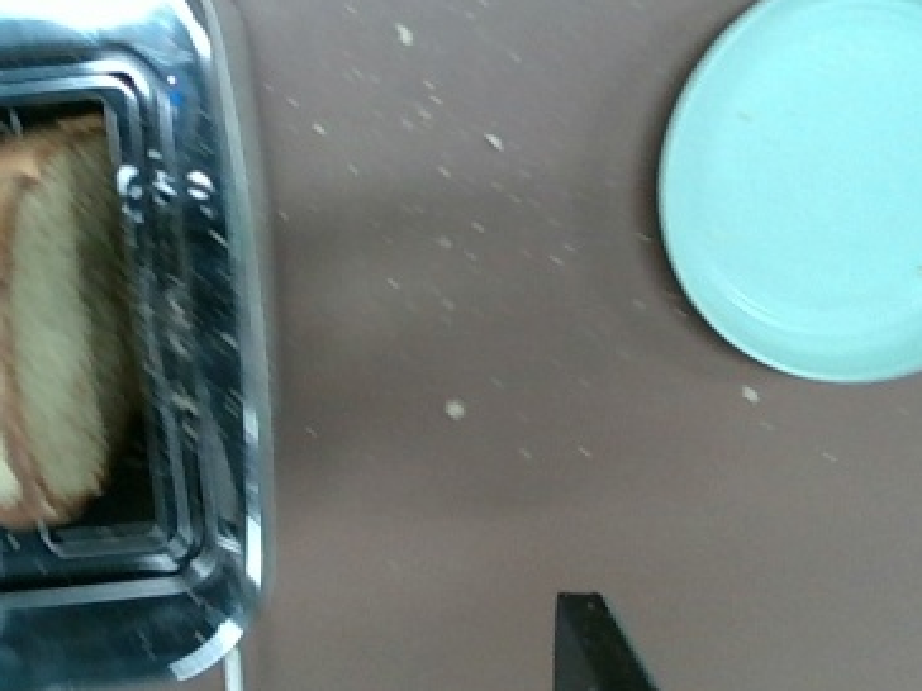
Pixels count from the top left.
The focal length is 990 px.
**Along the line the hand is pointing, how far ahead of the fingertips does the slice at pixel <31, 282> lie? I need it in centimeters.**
It's 8.6 cm.

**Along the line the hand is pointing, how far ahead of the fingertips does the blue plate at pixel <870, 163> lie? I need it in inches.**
Looks like 12.4 in.

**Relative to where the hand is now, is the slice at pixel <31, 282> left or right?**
Left.

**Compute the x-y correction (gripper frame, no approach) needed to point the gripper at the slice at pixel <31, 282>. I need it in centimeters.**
The alignment correction needed for the slice at pixel <31, 282> in the gripper frame is 6.5 cm left and 4.5 cm up.

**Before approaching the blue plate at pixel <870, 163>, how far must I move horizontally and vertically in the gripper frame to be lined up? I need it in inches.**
It's 10.6 in right and 2.9 in up in the gripper's frame.

